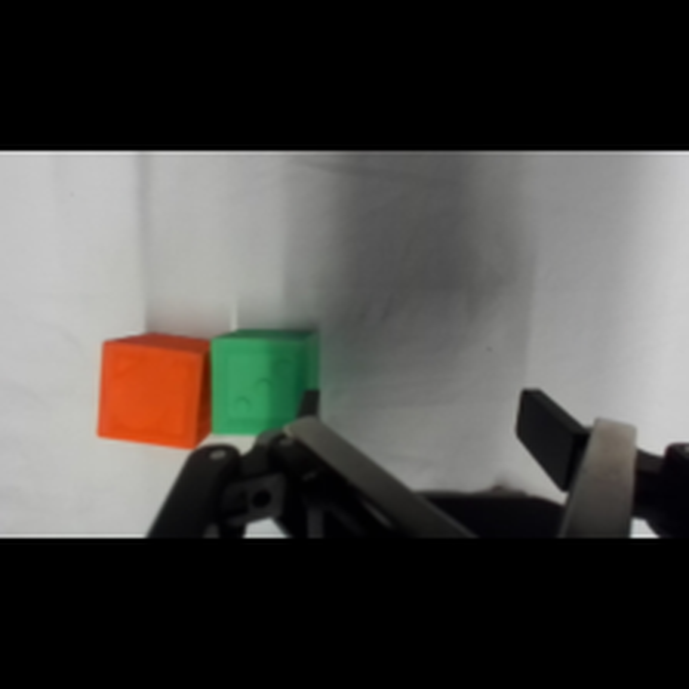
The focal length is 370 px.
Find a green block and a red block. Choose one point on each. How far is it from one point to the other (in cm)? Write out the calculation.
Green block: pixel (262, 379), depth ≈ 20.2 cm
Red block: pixel (155, 389), depth ≈ 20.1 cm
Offset across the image ≈ 5.8 cm
Depth offset = 20.2 - 20.1 = 0.1 cm
Straight-line distance = sqrt(offset across the image^2 + depth offset^2) = sqrt(5.8^2 + 0.1^2) = 5.8 cm
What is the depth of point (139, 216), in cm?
23.7
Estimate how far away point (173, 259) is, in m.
0.240
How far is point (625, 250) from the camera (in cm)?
23.8
